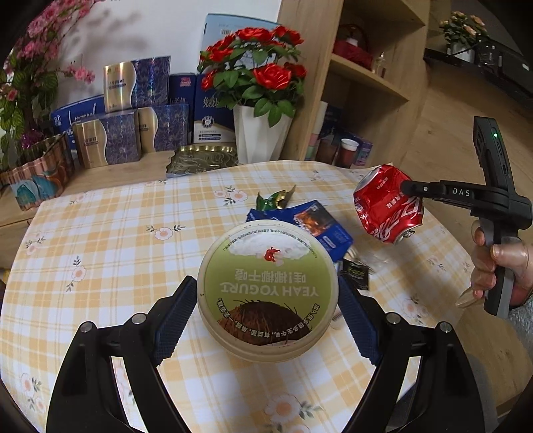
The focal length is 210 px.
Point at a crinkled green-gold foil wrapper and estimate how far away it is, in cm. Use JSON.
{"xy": [274, 199], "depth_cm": 38.9}
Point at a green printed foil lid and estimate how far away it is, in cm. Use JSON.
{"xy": [268, 288], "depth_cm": 10.6}
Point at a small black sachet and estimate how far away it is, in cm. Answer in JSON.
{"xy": [356, 274], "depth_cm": 29.0}
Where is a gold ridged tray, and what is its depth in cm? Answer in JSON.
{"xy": [203, 160], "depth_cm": 58.9}
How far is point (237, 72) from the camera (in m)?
0.354
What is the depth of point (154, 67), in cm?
39.7
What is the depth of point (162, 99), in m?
0.483
